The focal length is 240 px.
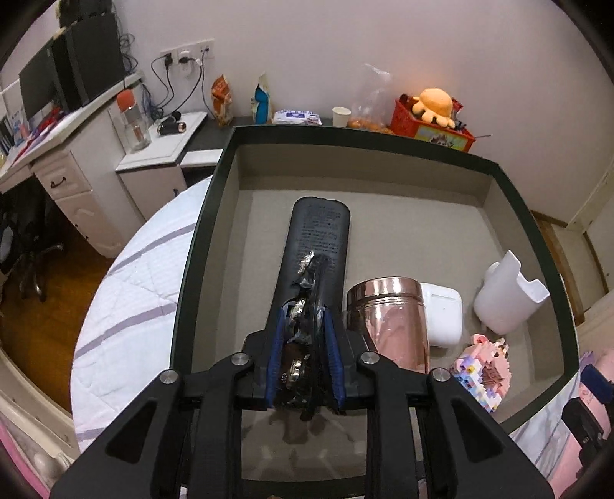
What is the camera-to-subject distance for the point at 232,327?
140mm

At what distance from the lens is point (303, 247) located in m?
0.161

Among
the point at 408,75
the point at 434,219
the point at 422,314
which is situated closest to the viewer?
the point at 422,314

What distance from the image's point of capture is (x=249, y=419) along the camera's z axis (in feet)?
0.362

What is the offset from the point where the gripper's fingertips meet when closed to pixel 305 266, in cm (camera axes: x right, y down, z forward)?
(0.3, -2.6, 1.8)

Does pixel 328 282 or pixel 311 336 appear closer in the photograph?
pixel 311 336

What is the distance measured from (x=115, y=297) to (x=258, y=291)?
0.121m

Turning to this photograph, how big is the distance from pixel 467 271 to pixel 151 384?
0.752 feet

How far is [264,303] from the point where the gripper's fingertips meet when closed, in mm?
31

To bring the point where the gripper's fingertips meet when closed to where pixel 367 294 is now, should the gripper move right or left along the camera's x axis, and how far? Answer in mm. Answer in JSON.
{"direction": "right", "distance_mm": 34}

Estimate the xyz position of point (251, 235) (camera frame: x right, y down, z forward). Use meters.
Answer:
(-0.038, -0.013, 0.179)

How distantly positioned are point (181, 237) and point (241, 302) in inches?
3.15

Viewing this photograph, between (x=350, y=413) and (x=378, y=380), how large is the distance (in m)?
0.074

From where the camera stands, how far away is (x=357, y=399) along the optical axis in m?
0.064

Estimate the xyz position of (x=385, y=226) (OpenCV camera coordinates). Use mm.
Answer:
(71, -22, 191)

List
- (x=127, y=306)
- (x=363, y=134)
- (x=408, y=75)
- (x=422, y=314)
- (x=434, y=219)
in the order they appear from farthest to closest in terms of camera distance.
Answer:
(x=408, y=75) → (x=434, y=219) → (x=363, y=134) → (x=127, y=306) → (x=422, y=314)

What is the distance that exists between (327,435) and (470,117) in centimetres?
134.0

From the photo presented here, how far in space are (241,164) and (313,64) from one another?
0.857 meters

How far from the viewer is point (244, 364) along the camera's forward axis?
0.074 m

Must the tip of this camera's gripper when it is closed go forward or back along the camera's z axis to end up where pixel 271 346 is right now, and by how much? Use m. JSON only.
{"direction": "back", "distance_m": 0.045}

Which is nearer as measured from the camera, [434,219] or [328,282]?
[328,282]

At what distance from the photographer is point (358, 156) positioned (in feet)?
0.641

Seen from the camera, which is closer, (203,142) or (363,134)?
(363,134)

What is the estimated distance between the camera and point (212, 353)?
0.393 feet

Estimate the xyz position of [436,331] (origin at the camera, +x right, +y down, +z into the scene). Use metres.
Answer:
(0.084, 0.049, 0.123)

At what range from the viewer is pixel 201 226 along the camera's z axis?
11.8cm

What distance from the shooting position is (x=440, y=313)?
12.9 cm
